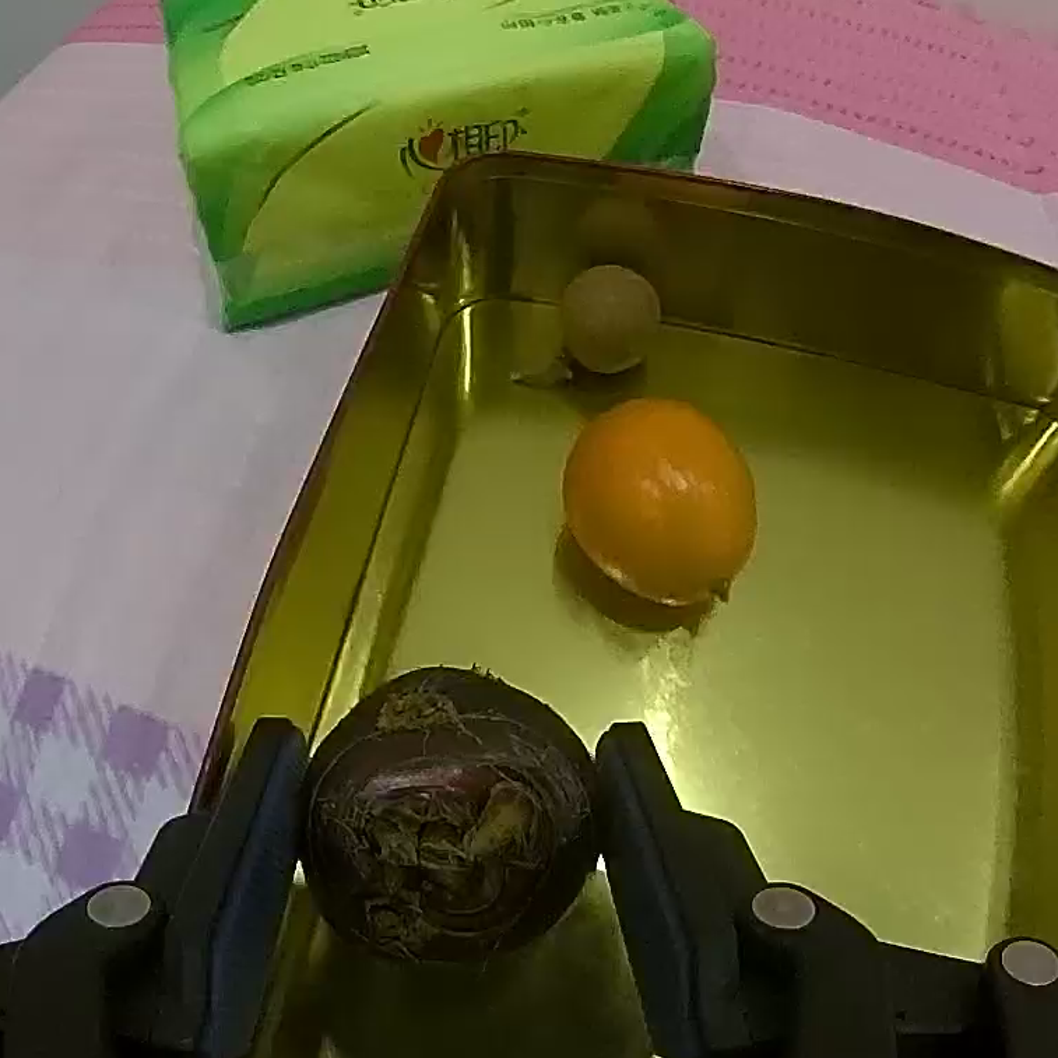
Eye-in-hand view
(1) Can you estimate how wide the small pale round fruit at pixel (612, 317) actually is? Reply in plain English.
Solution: Width-wise, the small pale round fruit at pixel (612, 317) comes in at 0.9 inches.
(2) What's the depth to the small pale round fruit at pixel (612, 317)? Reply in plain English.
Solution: The z-distance from the camera to the small pale round fruit at pixel (612, 317) is 7.5 inches.
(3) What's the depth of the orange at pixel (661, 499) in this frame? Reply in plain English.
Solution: The scene depth at the orange at pixel (661, 499) is 6.1 inches.
